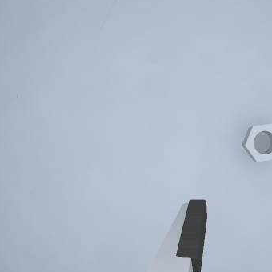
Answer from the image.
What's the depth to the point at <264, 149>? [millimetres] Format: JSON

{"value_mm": 152}

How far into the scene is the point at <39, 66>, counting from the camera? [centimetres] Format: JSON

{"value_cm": 20.8}

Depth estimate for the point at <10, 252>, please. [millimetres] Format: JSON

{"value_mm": 220}

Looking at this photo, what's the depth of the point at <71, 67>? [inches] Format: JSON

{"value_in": 7.8}

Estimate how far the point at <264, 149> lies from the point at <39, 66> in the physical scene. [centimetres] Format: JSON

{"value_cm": 21.4}

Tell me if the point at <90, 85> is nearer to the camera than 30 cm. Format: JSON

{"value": true}

